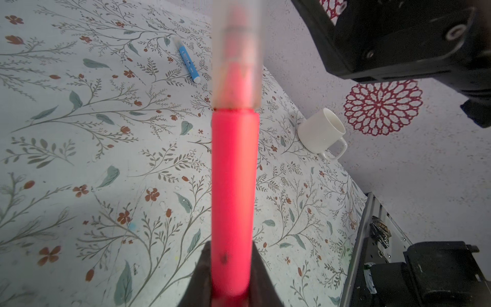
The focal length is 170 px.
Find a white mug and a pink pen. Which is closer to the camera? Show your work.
White mug: at (321, 130), depth ≈ 43.7 cm
Pink pen: at (231, 110), depth ≈ 5.3 cm
Comparison: 5.3 < 43.7
Answer: pink pen
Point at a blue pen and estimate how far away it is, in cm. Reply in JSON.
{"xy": [183, 51], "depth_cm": 38.7}
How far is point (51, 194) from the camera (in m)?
0.165
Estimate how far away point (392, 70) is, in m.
0.104
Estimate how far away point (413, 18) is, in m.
0.103
